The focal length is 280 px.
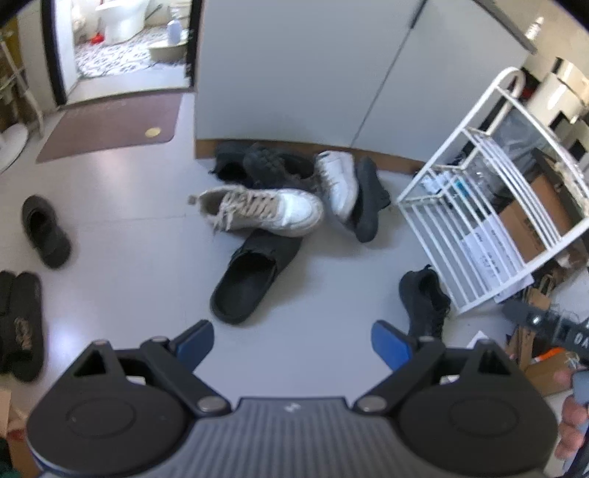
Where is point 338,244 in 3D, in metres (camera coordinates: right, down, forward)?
(0.124, -0.042, 0.727)

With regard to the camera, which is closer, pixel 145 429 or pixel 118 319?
pixel 145 429

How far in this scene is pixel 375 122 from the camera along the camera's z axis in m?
0.73

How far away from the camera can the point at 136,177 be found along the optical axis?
2.216ft

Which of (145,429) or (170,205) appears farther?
(170,205)

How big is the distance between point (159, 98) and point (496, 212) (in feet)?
4.97

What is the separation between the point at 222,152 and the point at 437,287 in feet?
2.23

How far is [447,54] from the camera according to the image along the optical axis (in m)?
0.50

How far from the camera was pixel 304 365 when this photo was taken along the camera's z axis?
1.810 feet

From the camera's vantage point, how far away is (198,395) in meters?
0.06

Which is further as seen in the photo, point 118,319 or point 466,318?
point 466,318

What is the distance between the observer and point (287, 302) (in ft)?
2.01

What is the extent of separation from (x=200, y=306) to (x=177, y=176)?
1.309ft

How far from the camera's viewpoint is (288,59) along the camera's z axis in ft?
1.69

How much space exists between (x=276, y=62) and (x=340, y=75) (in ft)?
0.56

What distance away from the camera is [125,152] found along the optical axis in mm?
710

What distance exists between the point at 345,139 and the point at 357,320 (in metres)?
0.55

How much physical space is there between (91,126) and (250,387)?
3.477 feet

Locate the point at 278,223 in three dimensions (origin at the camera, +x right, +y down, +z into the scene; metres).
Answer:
(-0.031, -0.078, 0.564)

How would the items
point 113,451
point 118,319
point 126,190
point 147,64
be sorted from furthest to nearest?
point 147,64 > point 126,190 > point 118,319 > point 113,451

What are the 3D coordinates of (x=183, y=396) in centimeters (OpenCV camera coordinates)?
(-2.9, 3.6, 6.2)

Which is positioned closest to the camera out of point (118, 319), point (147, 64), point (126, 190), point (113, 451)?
point (113, 451)

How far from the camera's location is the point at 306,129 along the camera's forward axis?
28.71 inches
